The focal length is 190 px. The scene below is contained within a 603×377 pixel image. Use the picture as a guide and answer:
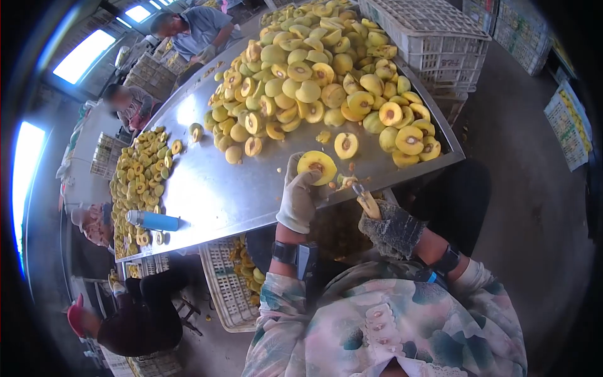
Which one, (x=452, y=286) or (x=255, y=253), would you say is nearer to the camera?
(x=452, y=286)

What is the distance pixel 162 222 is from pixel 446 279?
2.993 ft

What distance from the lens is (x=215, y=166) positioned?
63.9cm

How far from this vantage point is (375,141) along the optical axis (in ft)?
1.540

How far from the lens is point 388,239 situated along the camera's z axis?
0.912 ft

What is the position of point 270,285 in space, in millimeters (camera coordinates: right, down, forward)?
(-68, 168, 322)

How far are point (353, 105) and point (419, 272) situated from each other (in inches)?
14.90

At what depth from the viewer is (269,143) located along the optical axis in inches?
23.01

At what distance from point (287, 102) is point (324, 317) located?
498 mm

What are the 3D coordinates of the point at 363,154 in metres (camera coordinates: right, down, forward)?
(0.141, -0.102, 0.469)

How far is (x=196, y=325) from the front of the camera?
3.111ft

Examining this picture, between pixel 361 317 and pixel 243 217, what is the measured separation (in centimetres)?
42.2

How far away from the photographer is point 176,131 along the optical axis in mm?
846

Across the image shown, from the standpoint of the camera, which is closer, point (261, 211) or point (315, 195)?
point (315, 195)

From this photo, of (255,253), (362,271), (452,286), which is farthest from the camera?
(255,253)

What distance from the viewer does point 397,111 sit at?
1.245 ft

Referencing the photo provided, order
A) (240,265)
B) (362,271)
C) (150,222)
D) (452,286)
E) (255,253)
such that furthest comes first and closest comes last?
(240,265), (150,222), (255,253), (362,271), (452,286)

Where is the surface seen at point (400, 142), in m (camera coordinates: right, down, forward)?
(0.201, -0.114, 0.377)

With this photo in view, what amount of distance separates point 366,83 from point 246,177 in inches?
17.08

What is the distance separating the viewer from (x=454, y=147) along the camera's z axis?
1.070ft

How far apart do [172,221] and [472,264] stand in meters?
0.961

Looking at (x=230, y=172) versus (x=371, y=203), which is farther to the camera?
(x=230, y=172)

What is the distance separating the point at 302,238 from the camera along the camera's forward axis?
0.356 metres
